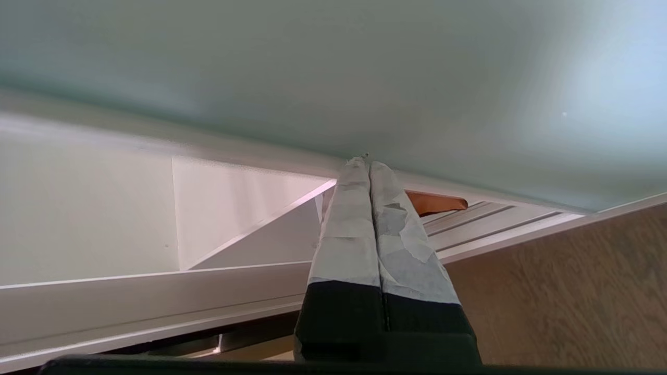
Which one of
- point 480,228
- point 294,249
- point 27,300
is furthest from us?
point 294,249

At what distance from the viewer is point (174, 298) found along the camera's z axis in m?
0.731

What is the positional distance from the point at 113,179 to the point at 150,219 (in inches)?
4.39

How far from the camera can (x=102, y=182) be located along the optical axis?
0.699 m

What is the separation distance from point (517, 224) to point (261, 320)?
2.520 feet

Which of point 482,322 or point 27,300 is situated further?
point 482,322

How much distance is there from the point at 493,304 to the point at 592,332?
0.186 m

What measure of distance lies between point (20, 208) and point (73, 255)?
0.119 meters

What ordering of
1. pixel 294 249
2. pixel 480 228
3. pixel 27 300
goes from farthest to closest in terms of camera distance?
pixel 294 249, pixel 480 228, pixel 27 300

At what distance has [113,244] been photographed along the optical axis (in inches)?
26.58

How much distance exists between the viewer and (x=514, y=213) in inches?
27.12

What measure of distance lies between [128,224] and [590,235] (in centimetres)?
94.2

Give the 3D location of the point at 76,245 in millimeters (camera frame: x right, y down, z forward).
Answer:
(-491, 108, 635)

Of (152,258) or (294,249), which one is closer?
(152,258)

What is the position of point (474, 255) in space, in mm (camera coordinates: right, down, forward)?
(324, 155, 776)

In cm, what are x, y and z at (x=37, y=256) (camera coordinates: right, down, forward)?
(-52.2, 12.0, 58.7)

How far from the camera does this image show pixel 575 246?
0.673 m

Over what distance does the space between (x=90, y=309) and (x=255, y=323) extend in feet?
1.599

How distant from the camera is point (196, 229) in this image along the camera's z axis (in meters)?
0.681

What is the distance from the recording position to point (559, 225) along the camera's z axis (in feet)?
2.157

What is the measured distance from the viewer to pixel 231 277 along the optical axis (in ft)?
2.745

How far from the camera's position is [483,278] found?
0.792 metres
